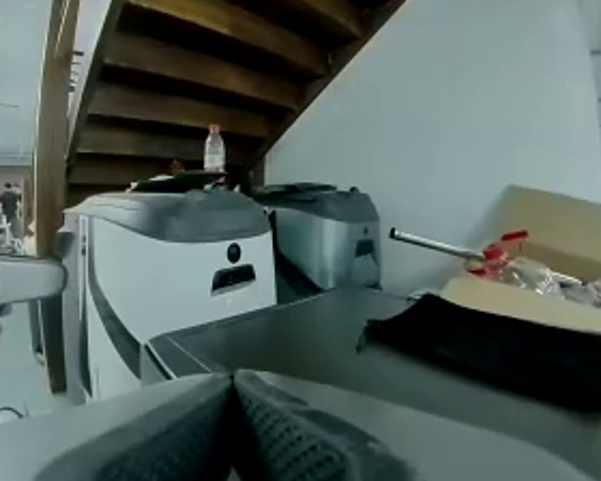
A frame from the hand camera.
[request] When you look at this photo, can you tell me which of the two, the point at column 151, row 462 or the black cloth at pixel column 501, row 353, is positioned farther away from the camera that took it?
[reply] It would be the black cloth at pixel column 501, row 353.
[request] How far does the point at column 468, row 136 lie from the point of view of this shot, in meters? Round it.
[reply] The camera is 1.36 meters from the point at column 468, row 136.
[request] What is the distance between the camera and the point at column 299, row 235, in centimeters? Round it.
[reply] Looks like 132 centimeters.
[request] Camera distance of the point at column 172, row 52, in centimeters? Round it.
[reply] It's about 119 centimeters away.
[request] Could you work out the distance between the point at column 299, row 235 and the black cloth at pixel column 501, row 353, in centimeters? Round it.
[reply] roughly 95 centimeters
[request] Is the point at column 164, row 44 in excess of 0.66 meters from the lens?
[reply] yes
